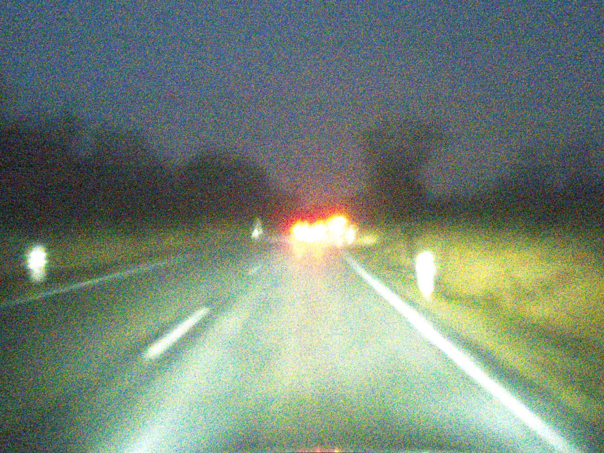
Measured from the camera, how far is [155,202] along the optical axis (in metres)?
44.9

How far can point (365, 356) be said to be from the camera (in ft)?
23.1

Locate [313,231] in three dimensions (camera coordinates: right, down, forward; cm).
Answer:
(78, 37, 4311)

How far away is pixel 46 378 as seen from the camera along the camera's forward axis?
6130 millimetres

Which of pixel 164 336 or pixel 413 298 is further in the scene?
pixel 413 298

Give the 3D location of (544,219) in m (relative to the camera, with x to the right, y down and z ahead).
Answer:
(7.86, -0.22, 19.58)

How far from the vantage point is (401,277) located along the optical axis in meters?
17.1

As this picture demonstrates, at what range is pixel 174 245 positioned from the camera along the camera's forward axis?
38.0 meters

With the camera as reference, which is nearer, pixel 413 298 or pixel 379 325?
pixel 379 325

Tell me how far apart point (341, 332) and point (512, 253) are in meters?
11.1

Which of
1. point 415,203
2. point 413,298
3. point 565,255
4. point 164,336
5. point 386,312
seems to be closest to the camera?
point 164,336

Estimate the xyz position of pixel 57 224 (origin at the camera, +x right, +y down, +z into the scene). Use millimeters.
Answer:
(-10617, -73, 26791)

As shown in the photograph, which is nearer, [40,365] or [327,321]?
[40,365]

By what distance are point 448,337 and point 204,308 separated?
181 inches

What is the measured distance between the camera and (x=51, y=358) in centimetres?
685

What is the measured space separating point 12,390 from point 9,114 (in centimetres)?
2744

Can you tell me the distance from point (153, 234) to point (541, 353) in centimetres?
3481

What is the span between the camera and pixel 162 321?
946 centimetres

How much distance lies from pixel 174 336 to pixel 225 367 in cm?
204

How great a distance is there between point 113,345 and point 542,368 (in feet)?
16.7

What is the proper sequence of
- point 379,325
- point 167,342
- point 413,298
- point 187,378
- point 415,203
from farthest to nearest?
point 415,203
point 413,298
point 379,325
point 167,342
point 187,378

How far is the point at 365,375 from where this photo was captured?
20.2 ft

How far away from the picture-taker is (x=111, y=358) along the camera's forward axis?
6.91 m
